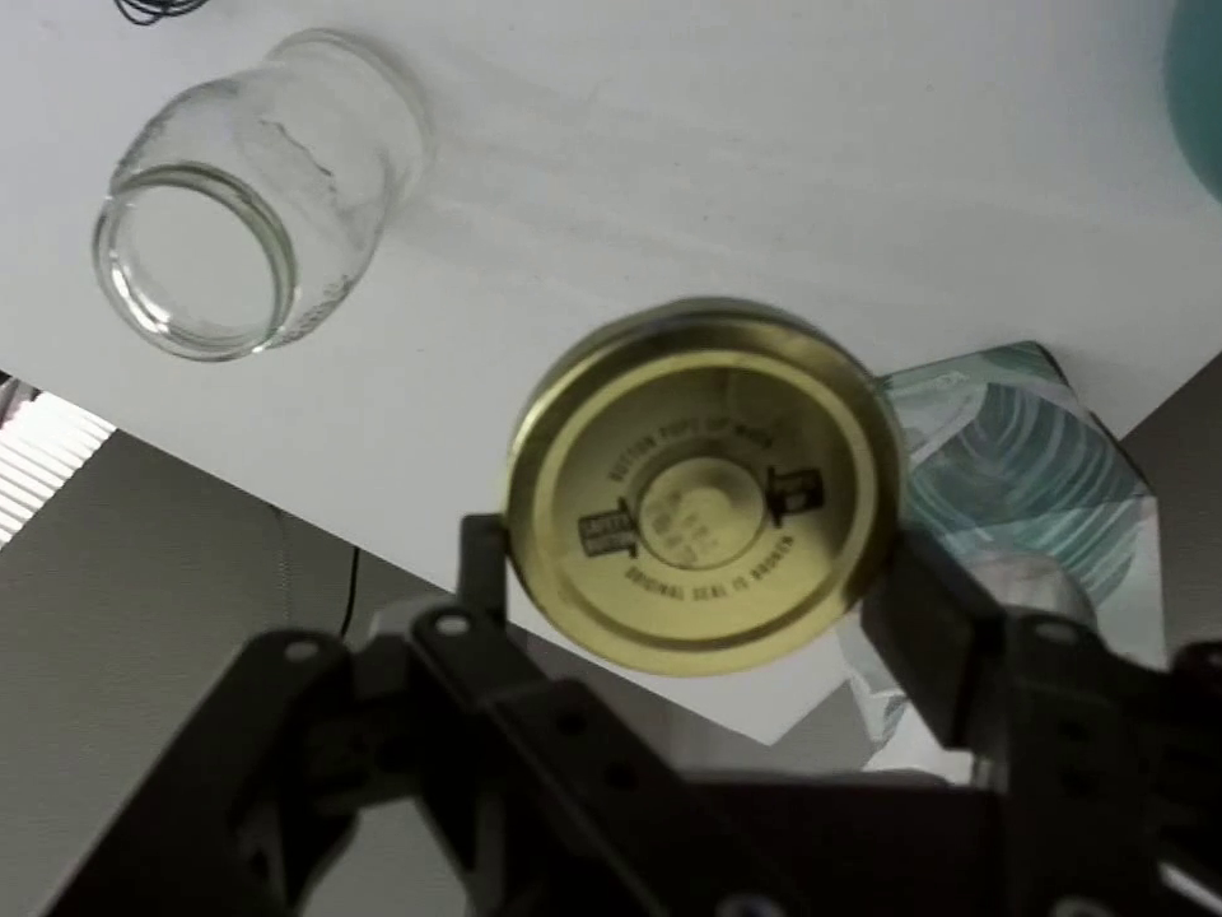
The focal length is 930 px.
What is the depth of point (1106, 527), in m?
0.33
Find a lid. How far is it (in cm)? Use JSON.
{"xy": [705, 456], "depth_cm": 14.7}
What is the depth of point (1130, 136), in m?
0.38
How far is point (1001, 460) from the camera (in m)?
0.36
